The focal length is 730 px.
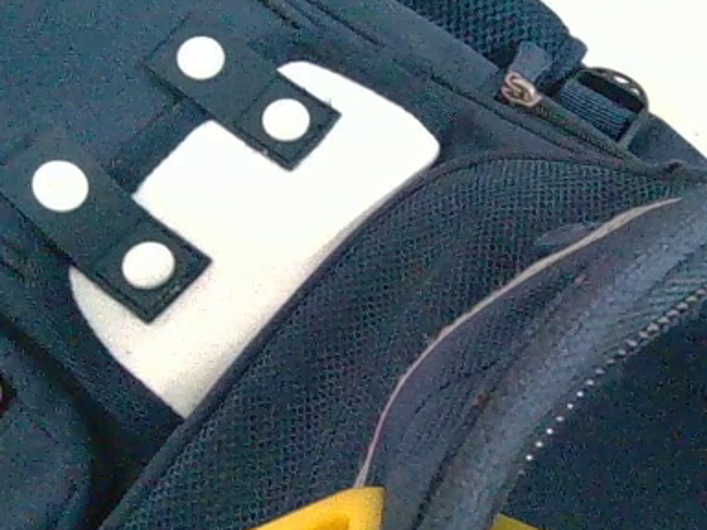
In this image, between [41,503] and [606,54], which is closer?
[41,503]

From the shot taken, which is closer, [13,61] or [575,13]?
[13,61]

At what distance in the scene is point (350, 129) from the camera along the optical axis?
0.722 feet

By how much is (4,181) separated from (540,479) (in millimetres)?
163

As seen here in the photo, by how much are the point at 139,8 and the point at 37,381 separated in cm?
11.9

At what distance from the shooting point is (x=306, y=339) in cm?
18.2

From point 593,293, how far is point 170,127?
0.18 meters

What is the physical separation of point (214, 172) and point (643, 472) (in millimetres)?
141

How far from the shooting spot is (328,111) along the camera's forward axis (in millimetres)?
220

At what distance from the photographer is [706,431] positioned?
17.2 centimetres

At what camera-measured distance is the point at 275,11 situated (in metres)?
0.24

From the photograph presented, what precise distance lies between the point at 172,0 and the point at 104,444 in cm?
13.7

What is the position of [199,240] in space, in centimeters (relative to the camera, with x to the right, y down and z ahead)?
(-4.3, -0.7, 20.5)

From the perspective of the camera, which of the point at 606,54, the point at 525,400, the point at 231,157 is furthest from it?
the point at 606,54

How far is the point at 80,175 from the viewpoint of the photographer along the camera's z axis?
0.681 feet

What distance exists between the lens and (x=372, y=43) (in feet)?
0.77

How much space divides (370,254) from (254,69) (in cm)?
7.6

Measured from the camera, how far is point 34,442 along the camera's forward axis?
0.609 ft

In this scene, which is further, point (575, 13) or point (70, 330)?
point (575, 13)

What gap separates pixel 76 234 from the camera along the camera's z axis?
20.1 cm

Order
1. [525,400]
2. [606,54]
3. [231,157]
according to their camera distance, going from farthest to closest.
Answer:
[606,54], [231,157], [525,400]

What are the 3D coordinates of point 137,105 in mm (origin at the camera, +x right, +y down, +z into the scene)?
(-64, -47, 219)

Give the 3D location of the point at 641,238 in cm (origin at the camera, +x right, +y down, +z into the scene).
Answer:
(2.7, -0.2, 6.7)
